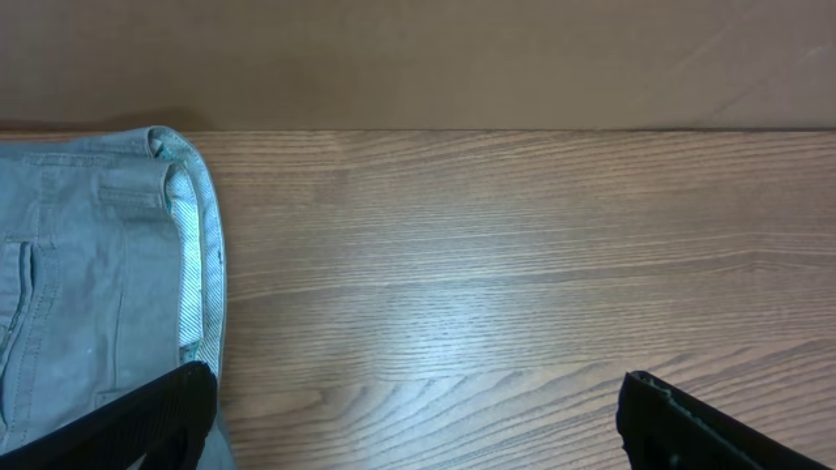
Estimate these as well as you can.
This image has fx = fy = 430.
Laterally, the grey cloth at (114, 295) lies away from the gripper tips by twenty-two centimetres to the left.
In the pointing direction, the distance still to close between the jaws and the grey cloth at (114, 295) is eighteen centimetres.
